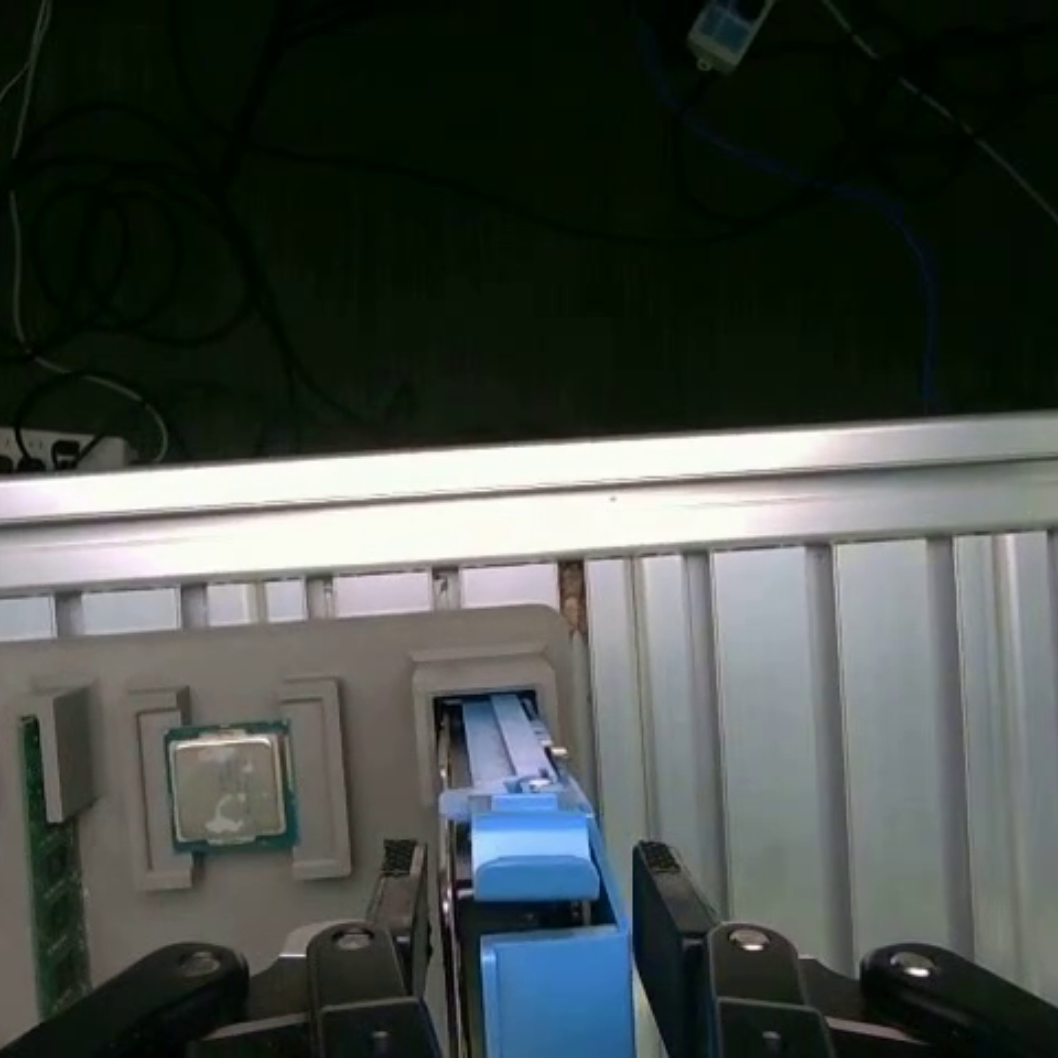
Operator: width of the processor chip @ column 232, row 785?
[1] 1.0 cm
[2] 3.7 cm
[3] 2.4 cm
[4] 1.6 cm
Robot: [2] 3.7 cm
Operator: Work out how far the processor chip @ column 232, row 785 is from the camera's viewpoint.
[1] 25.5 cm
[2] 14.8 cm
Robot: [1] 25.5 cm
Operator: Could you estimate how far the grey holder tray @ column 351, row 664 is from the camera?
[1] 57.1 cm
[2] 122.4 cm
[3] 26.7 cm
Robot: [3] 26.7 cm
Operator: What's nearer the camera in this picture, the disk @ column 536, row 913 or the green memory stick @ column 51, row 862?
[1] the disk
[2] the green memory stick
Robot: [1] the disk
